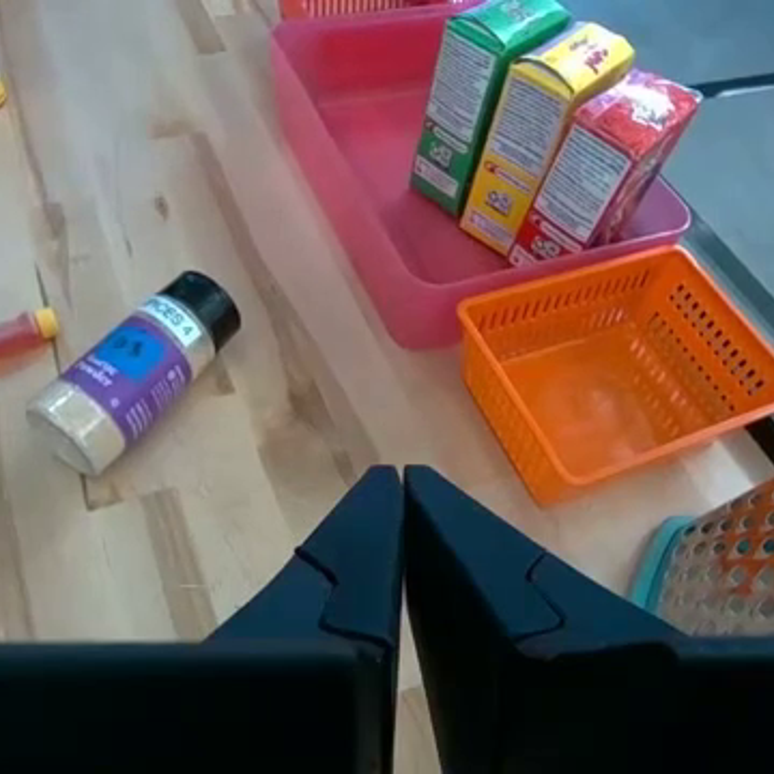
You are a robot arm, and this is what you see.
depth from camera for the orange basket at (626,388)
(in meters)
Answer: 0.413 m
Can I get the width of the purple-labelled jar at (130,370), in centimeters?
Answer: 4.8 cm
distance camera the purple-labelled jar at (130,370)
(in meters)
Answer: 0.330 m
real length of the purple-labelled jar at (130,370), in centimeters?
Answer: 11.5 cm
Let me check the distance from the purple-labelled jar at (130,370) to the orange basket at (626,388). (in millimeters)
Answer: 281 mm
